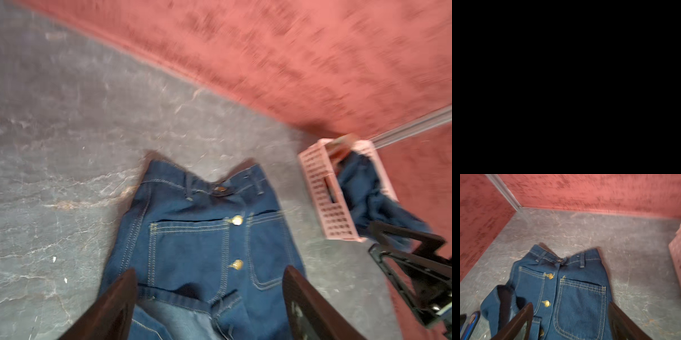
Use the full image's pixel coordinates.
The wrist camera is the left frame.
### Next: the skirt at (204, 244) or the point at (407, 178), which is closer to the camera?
Pretty sure it's the skirt at (204, 244).

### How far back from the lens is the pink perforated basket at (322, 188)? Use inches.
It's 21.5 inches away.

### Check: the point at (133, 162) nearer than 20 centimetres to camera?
nope

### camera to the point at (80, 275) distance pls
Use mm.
237 millimetres or so.

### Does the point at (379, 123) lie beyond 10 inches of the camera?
yep

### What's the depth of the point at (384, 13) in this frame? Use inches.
The depth is 14.8 inches.

